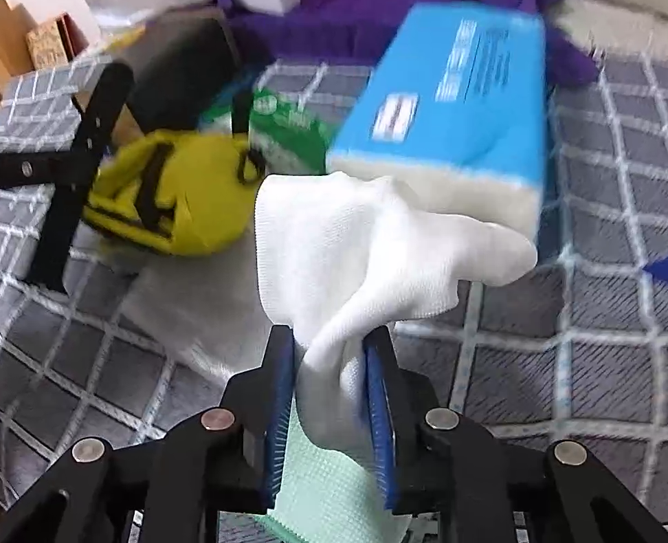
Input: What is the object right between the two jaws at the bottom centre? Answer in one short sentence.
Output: It is a piece of white cloth.
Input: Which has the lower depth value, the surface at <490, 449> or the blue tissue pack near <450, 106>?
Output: the surface at <490, 449>
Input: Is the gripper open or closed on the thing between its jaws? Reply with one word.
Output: Closed
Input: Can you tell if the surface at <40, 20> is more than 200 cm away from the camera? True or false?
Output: false
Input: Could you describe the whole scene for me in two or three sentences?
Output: A black gripper with blue inner pads is holding a white cloth above a dark grey fabric with a pale grid pattern. Behind it are a large blue and white pack, a green packet, and a yellow item with black straps. Other cloths lie underneath, and there is purple fabric at the back.
